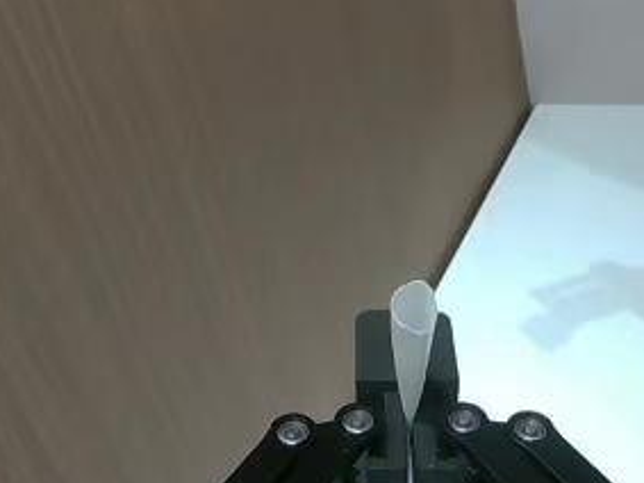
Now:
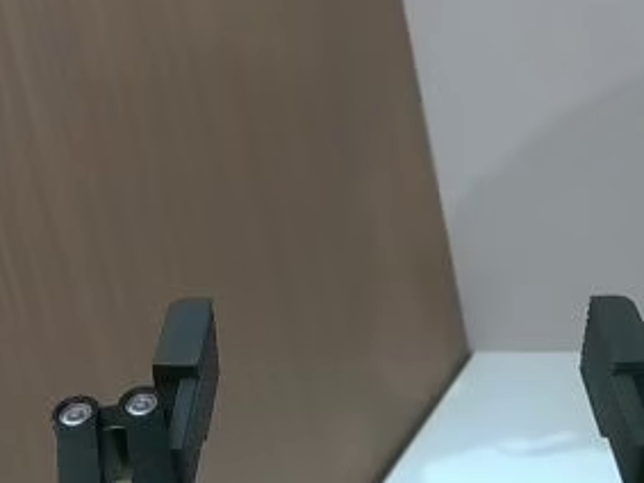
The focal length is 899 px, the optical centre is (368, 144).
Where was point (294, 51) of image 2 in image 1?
out of view
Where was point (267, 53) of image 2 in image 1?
out of view
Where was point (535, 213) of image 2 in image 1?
out of view
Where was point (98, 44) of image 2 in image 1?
out of view
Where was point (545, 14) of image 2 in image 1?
out of view
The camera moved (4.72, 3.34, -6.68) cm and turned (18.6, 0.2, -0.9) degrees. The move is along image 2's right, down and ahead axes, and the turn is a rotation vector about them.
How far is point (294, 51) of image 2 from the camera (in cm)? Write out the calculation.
In image 1: out of view, so can't triangulate
Depth by eye ~ 61.0 cm
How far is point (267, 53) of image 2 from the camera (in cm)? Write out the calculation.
In image 1: out of view, so can't triangulate
Depth by eye ~ 57.9 cm
